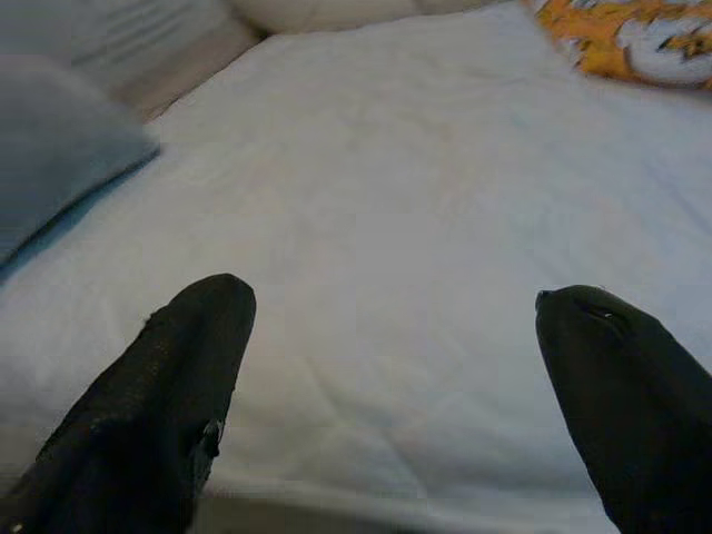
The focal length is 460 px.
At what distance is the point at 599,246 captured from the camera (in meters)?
0.391

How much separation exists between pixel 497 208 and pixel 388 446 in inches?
10.44

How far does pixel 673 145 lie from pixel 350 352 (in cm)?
43.5

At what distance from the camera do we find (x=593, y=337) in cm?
7.9

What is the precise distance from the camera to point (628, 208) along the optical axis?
42.6cm

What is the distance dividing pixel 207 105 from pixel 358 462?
82.0 cm

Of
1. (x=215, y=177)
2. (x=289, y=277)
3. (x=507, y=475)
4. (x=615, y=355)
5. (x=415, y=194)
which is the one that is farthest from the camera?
(x=215, y=177)

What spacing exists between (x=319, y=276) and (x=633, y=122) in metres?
0.441

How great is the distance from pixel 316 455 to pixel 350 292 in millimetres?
138

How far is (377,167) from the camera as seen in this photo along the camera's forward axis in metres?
0.574

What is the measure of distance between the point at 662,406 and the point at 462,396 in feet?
0.843

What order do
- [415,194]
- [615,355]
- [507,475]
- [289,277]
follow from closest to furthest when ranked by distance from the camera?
[615,355]
[507,475]
[289,277]
[415,194]

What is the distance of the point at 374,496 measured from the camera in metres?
0.304

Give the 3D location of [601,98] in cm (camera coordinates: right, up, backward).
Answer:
(33.4, 23.8, -62.3)

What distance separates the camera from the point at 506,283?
14.71 inches

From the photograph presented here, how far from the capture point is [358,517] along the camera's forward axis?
30.6 cm

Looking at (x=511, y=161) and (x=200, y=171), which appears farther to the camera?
(x=200, y=171)

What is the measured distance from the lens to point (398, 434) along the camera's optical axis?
308mm

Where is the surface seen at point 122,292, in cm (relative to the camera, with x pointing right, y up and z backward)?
(-23.8, -2.2, -45.0)

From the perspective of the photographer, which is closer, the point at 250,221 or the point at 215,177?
the point at 250,221

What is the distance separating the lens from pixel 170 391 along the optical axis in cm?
6.3

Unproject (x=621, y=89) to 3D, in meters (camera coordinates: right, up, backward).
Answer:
(0.367, 0.255, -0.632)

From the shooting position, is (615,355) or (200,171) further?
(200,171)
